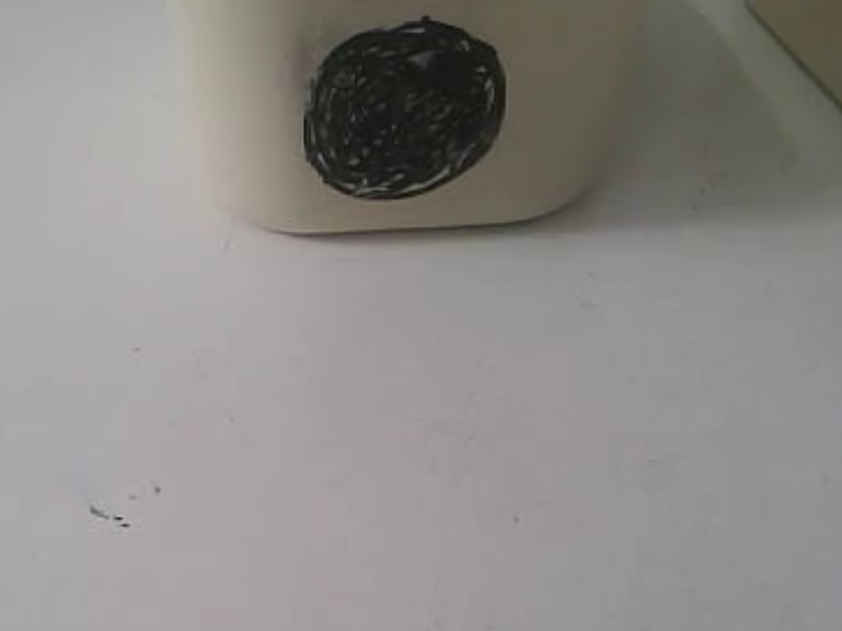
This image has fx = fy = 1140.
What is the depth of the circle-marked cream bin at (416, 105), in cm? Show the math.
Actual size ≈ 15.1 cm
Edges: (193, 104), (620, 104)
Size in the image = 620 - 193 = 427 px
Depth = focal length · actual size / size in the image = 1140 · 15.1 / 427 = 40.3 cm
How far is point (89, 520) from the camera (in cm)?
32.3
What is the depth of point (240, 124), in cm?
39.7
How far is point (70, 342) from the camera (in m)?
0.388
